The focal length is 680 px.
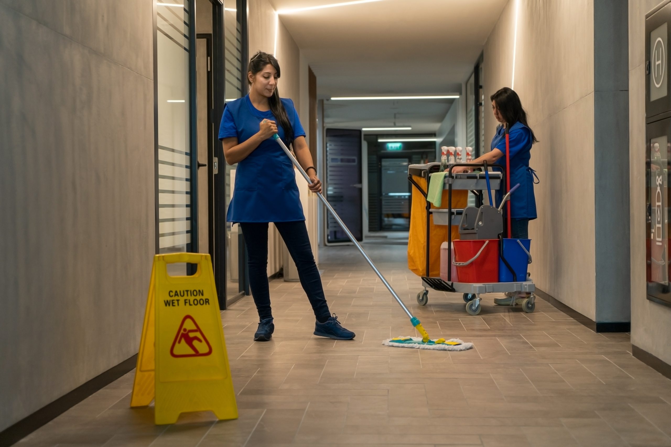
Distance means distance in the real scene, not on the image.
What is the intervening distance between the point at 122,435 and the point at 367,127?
630 inches

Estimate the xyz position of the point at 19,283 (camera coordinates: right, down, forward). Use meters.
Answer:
(-0.90, 0.17, 1.94)

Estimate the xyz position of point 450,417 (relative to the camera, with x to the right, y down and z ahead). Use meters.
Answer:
(0.36, 0.61, 2.12)

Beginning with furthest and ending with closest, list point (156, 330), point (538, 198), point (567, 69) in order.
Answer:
point (538, 198)
point (567, 69)
point (156, 330)

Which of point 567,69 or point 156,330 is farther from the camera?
point 567,69

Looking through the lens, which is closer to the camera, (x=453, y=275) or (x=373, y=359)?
(x=373, y=359)

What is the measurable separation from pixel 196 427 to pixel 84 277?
709mm

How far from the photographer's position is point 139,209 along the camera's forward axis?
9.70 feet

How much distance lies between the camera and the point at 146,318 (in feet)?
7.56

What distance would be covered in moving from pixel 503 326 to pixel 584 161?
103 centimetres

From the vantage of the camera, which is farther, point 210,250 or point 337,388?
point 210,250

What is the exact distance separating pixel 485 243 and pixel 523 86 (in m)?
2.00

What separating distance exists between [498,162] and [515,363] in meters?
2.08

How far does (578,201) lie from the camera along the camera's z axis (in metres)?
3.95

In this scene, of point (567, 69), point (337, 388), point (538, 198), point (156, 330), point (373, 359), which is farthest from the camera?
point (538, 198)

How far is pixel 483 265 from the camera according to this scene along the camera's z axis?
432 centimetres

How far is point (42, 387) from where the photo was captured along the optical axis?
2086 mm

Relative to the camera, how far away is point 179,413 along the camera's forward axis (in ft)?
6.93

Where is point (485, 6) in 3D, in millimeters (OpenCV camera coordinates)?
(1448, -2094, 6566)

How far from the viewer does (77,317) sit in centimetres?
233

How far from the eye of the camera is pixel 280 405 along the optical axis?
2.28m

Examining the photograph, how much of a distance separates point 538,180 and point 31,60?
12.6 feet

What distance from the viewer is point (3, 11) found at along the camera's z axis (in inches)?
73.6
